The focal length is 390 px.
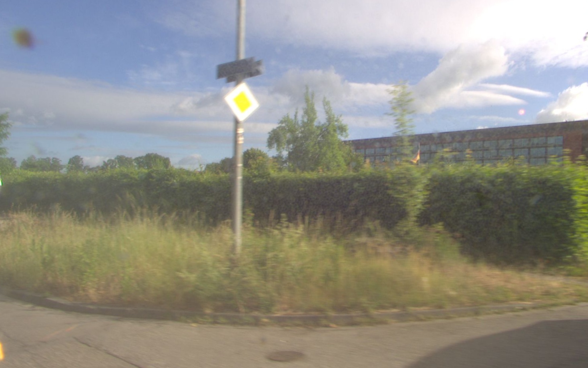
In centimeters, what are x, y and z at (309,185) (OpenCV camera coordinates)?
(45, 3, 1135)

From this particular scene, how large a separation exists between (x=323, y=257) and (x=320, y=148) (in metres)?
12.1

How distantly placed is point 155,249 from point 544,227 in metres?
7.63

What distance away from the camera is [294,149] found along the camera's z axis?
19.9 metres

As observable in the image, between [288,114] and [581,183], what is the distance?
475 inches

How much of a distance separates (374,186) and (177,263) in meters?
5.59

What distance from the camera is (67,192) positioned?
2066 centimetres

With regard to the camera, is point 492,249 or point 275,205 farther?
point 275,205

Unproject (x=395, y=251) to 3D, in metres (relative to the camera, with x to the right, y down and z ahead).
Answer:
(1.90, 1.21, 7.17)

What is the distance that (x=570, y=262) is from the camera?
727 centimetres

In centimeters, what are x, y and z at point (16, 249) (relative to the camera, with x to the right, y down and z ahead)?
(-458, 104, 682)

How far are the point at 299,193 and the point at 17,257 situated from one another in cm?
680

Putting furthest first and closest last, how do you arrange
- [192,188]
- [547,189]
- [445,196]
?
[192,188], [445,196], [547,189]

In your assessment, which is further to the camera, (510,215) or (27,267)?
(510,215)

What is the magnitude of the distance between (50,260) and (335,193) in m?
6.68

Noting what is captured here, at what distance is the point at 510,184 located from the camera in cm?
838

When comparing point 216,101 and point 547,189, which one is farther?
point 547,189

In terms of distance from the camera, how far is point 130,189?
16687 mm

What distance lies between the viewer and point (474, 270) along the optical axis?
694 cm

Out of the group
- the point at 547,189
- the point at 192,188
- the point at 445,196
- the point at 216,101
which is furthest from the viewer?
the point at 192,188

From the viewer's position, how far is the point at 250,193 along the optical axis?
41.0ft

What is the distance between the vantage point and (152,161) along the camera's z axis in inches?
987

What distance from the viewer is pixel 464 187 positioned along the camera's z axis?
884 centimetres
